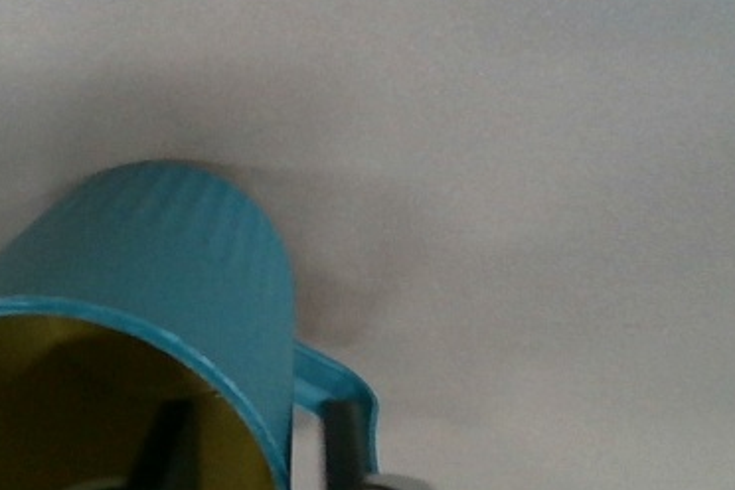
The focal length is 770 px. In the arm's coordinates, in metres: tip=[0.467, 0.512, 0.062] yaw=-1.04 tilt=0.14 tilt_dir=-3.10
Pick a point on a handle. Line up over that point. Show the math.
Handle: at (323, 378)
Where the gripper would land: (280, 323)
Error right in the image: about 0.013 m
Error up in the image: about -0.004 m
Image right, in the arm's axes = (cos(yaw), sin(yaw)) = (cos(-1.04), sin(-1.04)) = (0.506, -0.862)
Image up, in the arm's axes = (-sin(yaw), cos(yaw)) = (0.862, 0.506)
Move = error right * image right + error up * image up = 0.013 * (0.506, -0.862) + (-0.004) * (0.862, 0.506) = (0.003, -0.013) m
New position = tip + move = (0.467, 0.512) + (0.003, -0.013) = (0.470, 0.499) m
Distance to move = sqrt(0.003^2 + (-0.013)^2) = 0.013 m
Lined up already (within 0.02 m)? 0.013 < 0.02, so yes
